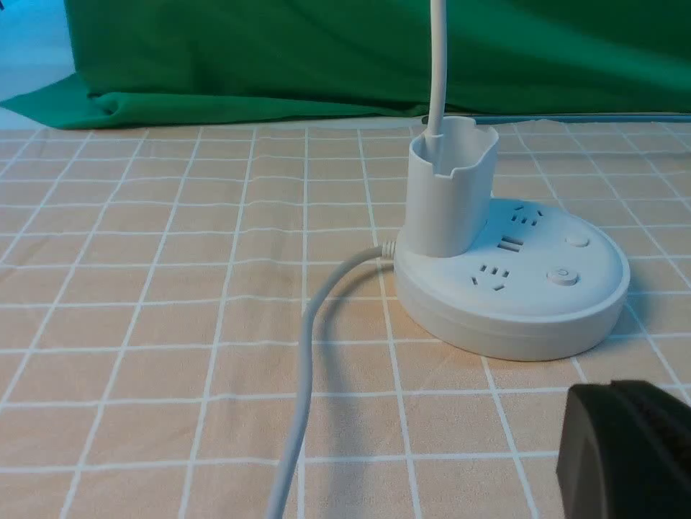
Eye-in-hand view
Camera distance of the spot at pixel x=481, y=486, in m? 0.280 meters
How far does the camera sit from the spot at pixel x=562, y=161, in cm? 55.0 centimeters
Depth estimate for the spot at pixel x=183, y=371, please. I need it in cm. 34.0 centimeters
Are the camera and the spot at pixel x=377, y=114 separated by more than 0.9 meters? no
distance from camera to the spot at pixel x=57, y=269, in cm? 41.6 centimeters
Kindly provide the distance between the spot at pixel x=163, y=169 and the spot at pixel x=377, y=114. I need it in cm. 21.7 centimeters
